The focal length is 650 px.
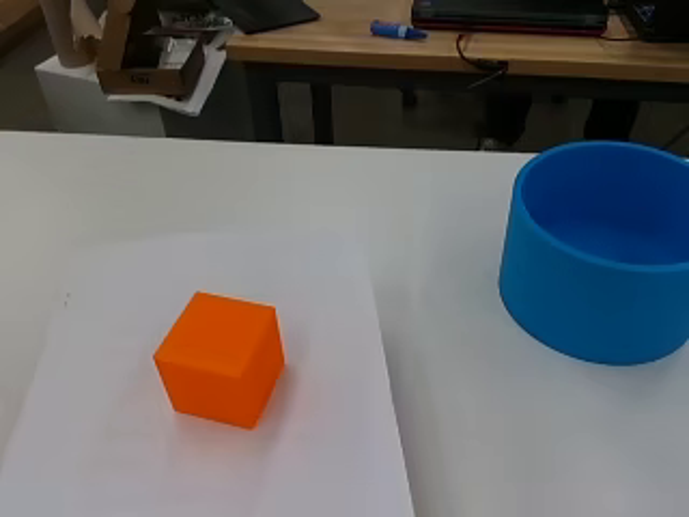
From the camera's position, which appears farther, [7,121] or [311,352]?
[7,121]

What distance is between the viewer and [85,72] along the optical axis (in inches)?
61.97

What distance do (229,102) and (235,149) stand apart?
1064 millimetres

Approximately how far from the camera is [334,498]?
13.45 inches

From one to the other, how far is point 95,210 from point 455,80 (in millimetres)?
752

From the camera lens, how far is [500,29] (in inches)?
48.53

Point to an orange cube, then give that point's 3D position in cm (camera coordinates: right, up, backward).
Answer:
[222, 358], at (-6.7, -5.4, -35.1)

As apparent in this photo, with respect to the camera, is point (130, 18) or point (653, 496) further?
point (130, 18)

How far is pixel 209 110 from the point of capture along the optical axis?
1716 millimetres

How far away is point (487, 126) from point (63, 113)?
1.27 metres

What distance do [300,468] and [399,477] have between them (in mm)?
53

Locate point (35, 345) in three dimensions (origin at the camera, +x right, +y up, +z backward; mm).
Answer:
(-262, -74, -555)

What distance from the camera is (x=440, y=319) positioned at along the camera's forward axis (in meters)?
0.56

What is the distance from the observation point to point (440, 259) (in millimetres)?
619

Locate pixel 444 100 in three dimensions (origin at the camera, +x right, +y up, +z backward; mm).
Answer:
(370, 605, -2499)

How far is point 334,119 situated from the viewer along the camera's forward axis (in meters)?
2.43

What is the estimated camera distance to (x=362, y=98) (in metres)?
2.53

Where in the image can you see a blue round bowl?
[601, 250]

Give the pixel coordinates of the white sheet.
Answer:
(203, 429)

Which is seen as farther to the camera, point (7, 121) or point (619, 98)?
point (7, 121)
